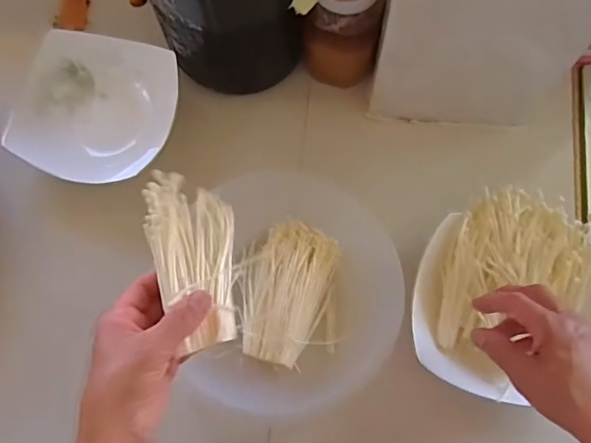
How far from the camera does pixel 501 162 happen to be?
717 mm

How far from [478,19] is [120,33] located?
458 mm

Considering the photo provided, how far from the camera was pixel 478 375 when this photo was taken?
53.0 centimetres

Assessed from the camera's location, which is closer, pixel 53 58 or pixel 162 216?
pixel 162 216

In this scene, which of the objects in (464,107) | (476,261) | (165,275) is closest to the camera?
(165,275)

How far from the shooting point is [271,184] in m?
0.624

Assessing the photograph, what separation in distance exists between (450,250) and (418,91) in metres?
0.179

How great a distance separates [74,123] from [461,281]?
474 mm

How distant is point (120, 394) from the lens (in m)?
0.359

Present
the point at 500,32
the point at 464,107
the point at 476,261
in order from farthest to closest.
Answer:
the point at 464,107 → the point at 476,261 → the point at 500,32

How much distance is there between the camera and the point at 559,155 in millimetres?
695

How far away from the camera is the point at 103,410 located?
357 mm

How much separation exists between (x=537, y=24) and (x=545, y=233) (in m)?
0.203

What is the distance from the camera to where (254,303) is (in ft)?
1.840

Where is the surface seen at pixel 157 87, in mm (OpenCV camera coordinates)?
(-160, -156, 623)

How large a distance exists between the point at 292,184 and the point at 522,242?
25.4cm

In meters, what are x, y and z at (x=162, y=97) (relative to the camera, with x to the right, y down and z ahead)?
(-0.155, -0.144, 0.623)

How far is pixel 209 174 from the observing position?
61.7 cm

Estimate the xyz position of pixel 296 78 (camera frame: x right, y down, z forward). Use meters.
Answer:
(0.001, -0.178, 0.671)

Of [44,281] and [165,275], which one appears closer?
[165,275]

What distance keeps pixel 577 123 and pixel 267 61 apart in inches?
14.90

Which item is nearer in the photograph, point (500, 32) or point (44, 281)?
point (500, 32)

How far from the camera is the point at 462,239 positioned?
0.547m
